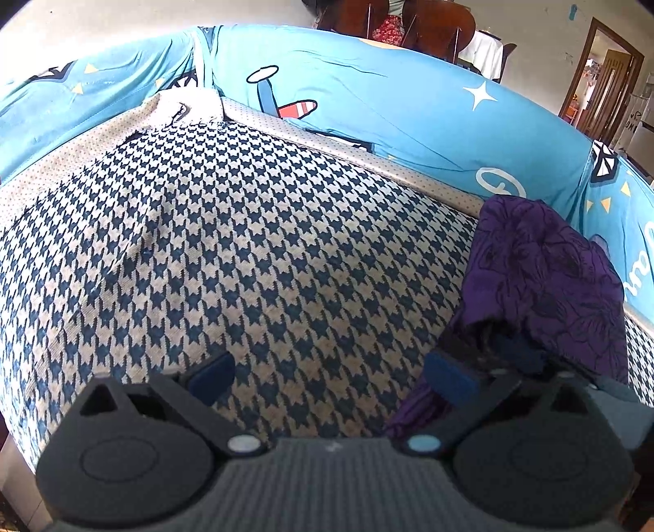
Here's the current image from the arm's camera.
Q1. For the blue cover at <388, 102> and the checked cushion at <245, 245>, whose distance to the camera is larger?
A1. the blue cover

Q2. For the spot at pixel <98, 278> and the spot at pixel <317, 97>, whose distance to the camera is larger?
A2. the spot at pixel <317, 97>

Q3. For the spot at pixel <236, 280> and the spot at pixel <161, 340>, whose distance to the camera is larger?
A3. the spot at pixel <236, 280>

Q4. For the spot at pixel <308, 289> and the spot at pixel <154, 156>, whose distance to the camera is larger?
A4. the spot at pixel <154, 156>

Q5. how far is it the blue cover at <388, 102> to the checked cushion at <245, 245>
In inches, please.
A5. 11.4 in

